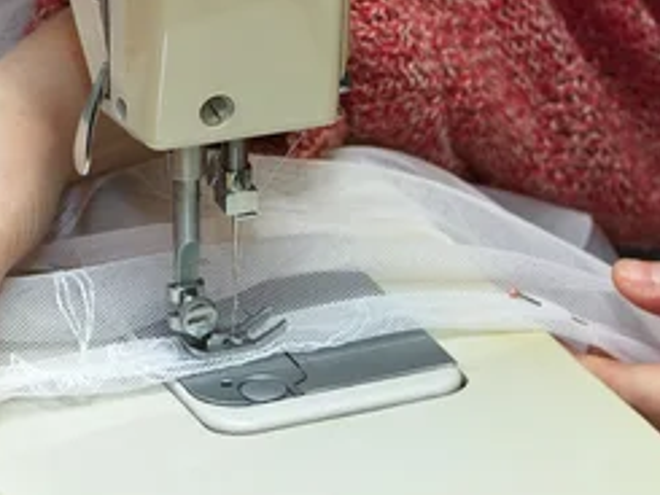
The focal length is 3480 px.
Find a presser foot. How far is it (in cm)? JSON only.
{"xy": [214, 329], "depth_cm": 95.8}
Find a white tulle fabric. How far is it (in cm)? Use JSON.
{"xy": [52, 324], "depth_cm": 96.3}
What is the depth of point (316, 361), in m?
0.950
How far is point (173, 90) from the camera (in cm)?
88.4
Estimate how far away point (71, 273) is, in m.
0.974
